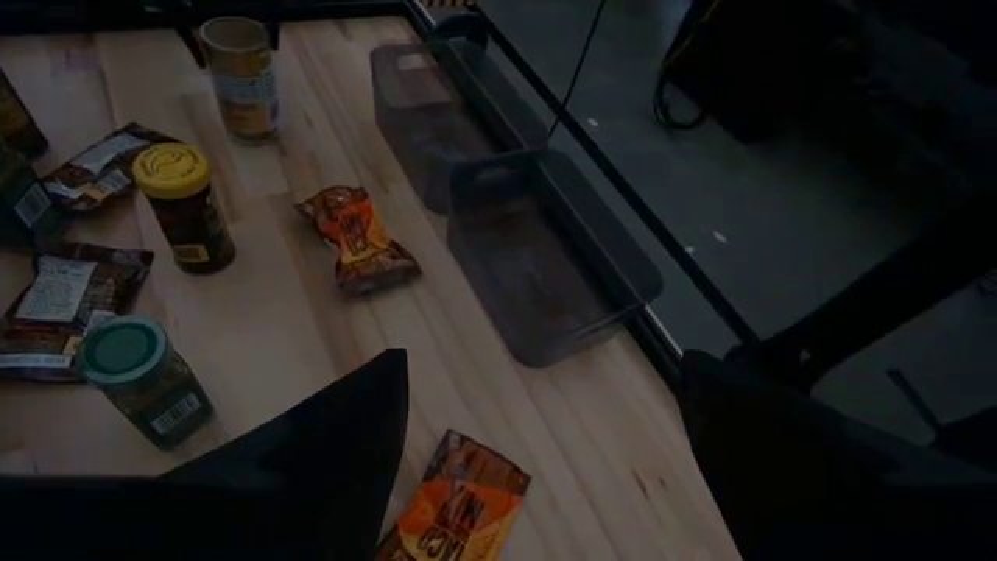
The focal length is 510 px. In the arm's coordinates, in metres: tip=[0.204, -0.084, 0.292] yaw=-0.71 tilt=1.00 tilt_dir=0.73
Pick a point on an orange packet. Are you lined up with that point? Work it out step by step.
Orange packet: at (376, 265)
Where the gripper would land, going straight down: below the picture
Gap right in the picture ≈ -0.073 m
Gap up in the picture ≈ 0.238 m
Picture right, in the arm's axes = (cos(yaw), sin(yaw)) = (cos(-0.71), sin(-0.71)) = (0.758, -0.652)
Picture up, in the arm's axes = (-sin(yaw), cos(yaw)) = (0.652, 0.758)
Move = gap right × picture right + gap up × picture up = -0.073 × (0.758, -0.652) + 0.238 × (0.652, 0.758) = (0.100, 0.228) m
New position = tip + move = (0.204, -0.084) + (0.100, 0.228) = (0.304, 0.144) m
Length of the move = √(0.100² + 0.228²) = 0.249 m
Lined up (within 0.02 m)? 0.249 ≥ 0.02, so no
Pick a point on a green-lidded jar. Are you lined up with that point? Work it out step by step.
Green-lidded jar: at (133, 365)
Where the gripper would land, going straight down: below the picture
Gap right in the picture ≈ -0.184 m
Gap up in the picture ≈ 0.079 m
Picture right, in the arm's axes = (cos(yaw), sin(yaw)) = (cos(-0.71), sin(-0.71)) = (0.758, -0.652)
Picture up, in the arm's axes = (-sin(yaw), cos(yaw)) = (0.652, 0.758)
Move = gap right × picture right + gap up × picture up = -0.184 × (0.758, -0.652) + 0.079 × (0.652, 0.758) = (-0.088, 0.180) m
New position = tip + move = (0.204, -0.084) + (-0.088, 0.180) = (0.116, 0.096) m
Length of the move = √((-0.088)² + 0.180²) = 0.200 m
Lined up (within 0.02 m)? 0.200 ≥ 0.02, so no
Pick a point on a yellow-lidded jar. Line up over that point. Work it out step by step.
Yellow-lidded jar: at (172, 170)
Where the gripper would land, going straight down: below the picture
Gap right in the picture ≈ -0.218 m
Gap up in the picture ≈ 0.232 m
Picture right, in the arm's axes = (cos(yaw), sin(yaw)) = (cos(-0.71), sin(-0.71)) = (0.758, -0.652)
Picture up, in the arm's axes = (-sin(yaw), cos(yaw)) = (0.652, 0.758)
Move = gap right × picture right + gap up × picture up = -0.218 × (0.758, -0.652) + 0.232 × (0.652, 0.758) = (-0.014, 0.318) m
New position = tip + move = (0.204, -0.084) + (-0.014, 0.318) = (0.190, 0.234) m
Length of the move = √((-0.014)² + 0.318²) = 0.318 m
Lined up before moving (within 0.02 m)? 0.318 ≥ 0.02, so no
